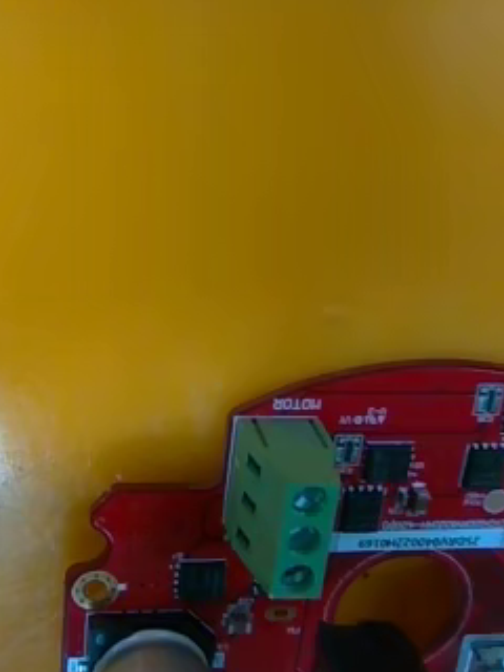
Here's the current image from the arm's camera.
camera to the surface at (395, 666) distance pls
Use m.
Answer: 0.10 metres
What is the distance between the surface at (133, 99) and the surface at (303, 175), measured point to point in m?
Answer: 0.02 metres
Where along the depth axis is the surface at (133, 99), counting from the camera in m?
Answer: 0.08 metres
Please tell me the depth of the surface at (208, 586) as seen from the camera. Use m.
Answer: 0.11 metres
